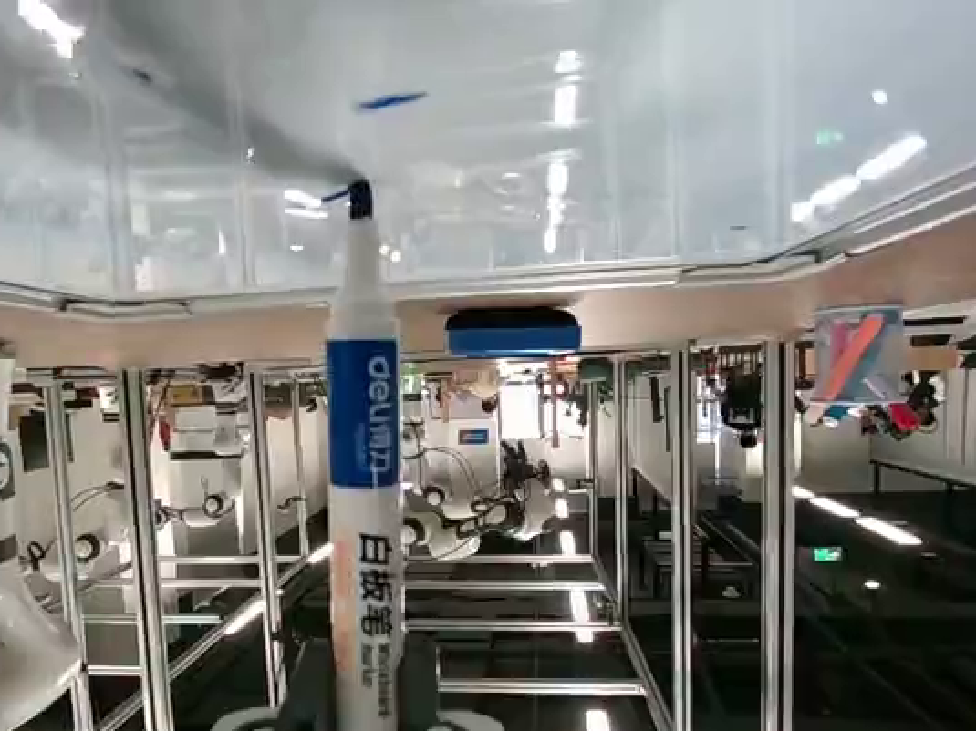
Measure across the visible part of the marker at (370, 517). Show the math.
Real size ≈ 1.3 cm
Opposite edges: (331, 518), (400, 517)
Size in the image = √((400 − 331)² + (518 − 517)²) = 69 px
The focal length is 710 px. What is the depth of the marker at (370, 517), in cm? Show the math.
Distance = focal length × real size / size in the image = 710 × 1.3 / 69 = 13.4 cm
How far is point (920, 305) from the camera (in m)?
0.714
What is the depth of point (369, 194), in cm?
13.3
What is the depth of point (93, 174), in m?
0.130
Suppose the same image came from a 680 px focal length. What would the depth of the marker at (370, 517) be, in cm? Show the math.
Distance = focal length × real size / size in the image = 680 × 1.3 / 69 = 12.8 cm
